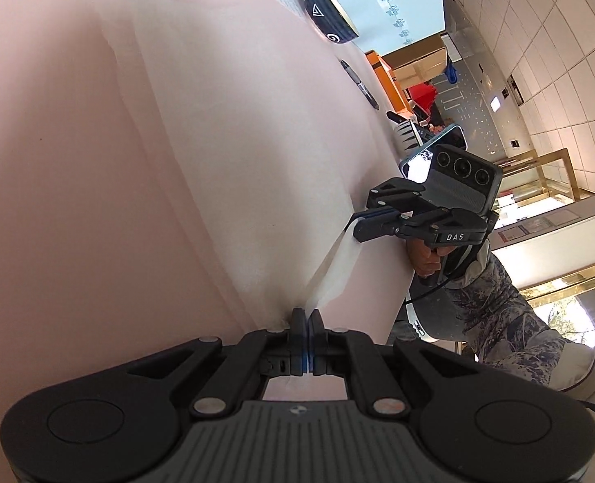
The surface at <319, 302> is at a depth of 18.2cm.
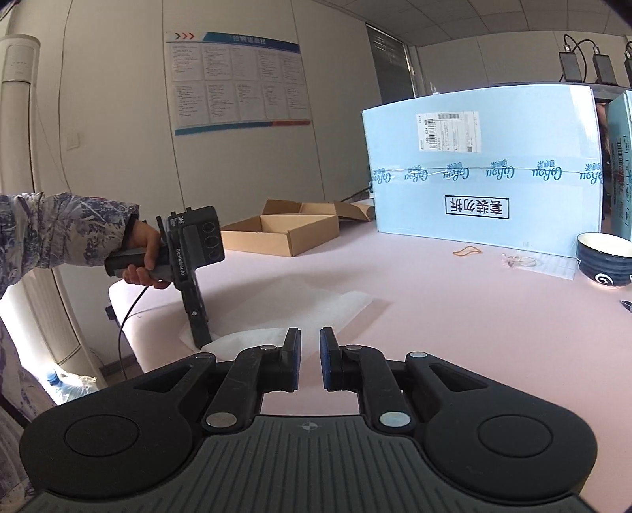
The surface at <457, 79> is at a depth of 315.7cm.
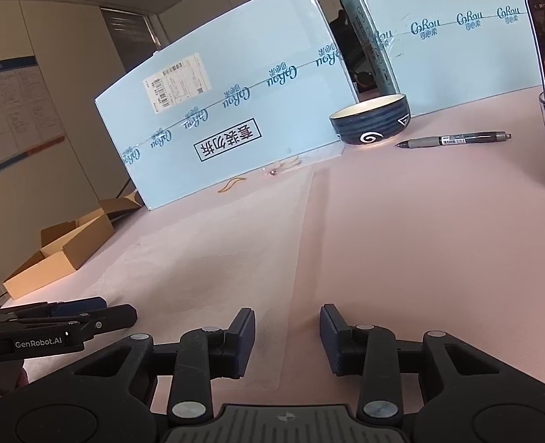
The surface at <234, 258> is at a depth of 27.8cm.
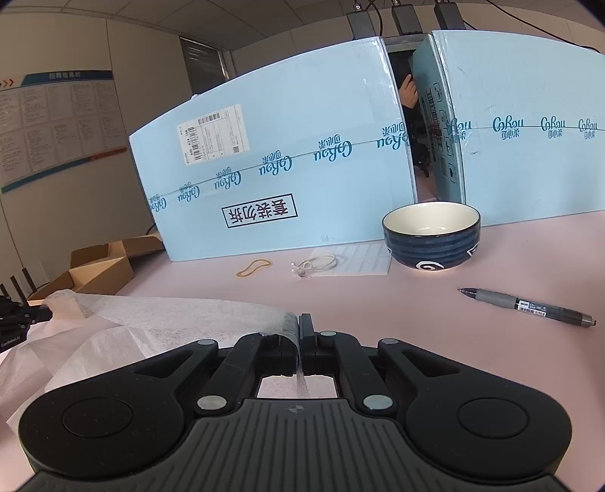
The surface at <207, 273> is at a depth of 44.4cm.
